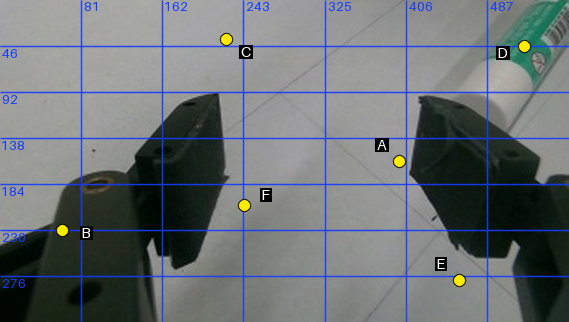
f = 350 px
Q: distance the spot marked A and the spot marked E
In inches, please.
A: 2.0 in
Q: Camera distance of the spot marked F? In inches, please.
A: 5.5 in
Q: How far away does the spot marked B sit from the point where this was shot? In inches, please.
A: 2.5 in
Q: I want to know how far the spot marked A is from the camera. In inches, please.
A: 5.9 in
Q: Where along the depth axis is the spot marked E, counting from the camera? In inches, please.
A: 5.0 in
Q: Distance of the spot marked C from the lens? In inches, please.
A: 7.1 in
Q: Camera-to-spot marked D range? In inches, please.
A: 5.8 in
